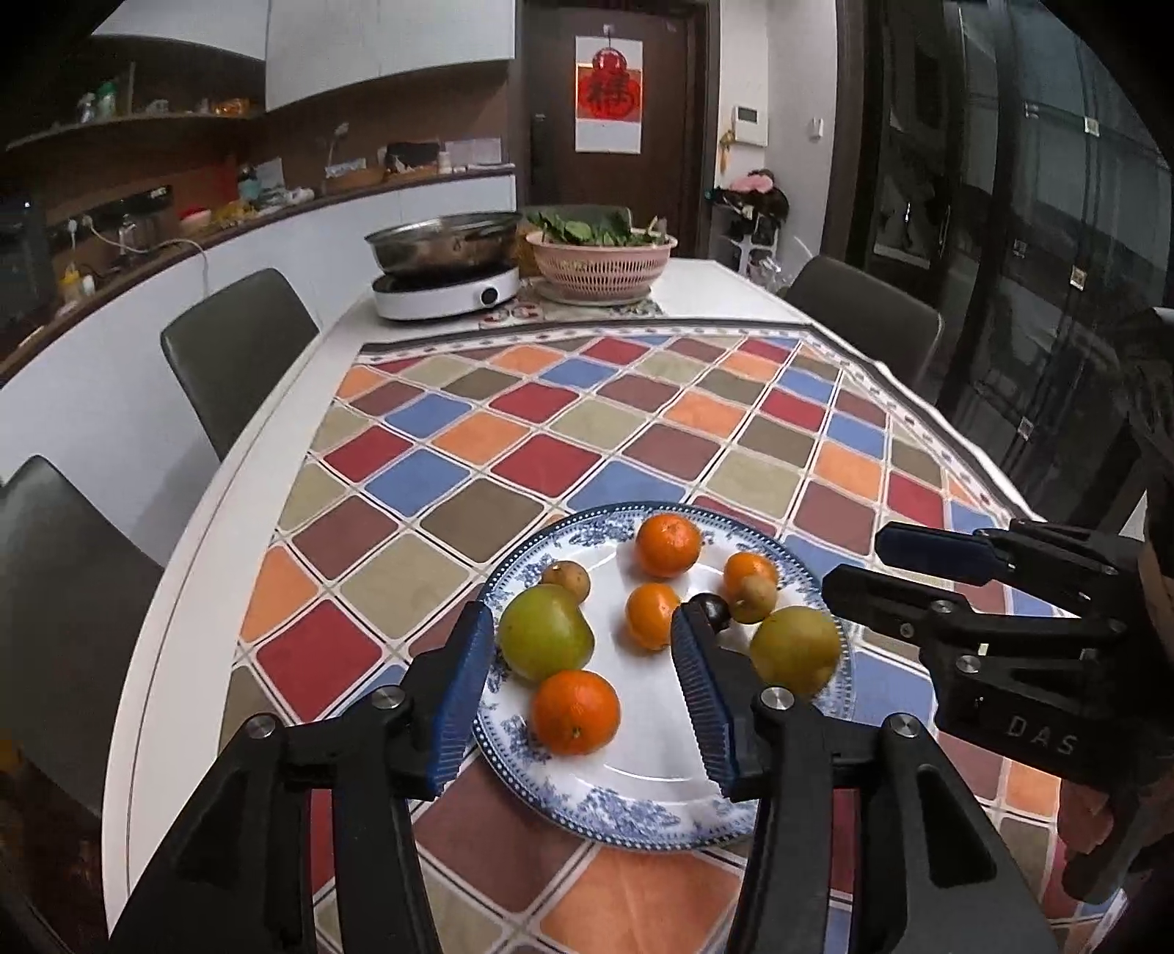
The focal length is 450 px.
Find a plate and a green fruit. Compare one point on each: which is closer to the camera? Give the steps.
Plate: at (642, 793), depth ≈ 17.3 cm
Green fruit: at (544, 634), depth ≈ 20.0 cm
Comparison: 17.3 < 20.0
Answer: plate
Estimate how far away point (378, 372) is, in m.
0.507
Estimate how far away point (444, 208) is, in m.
1.432
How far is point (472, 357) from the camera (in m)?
0.524
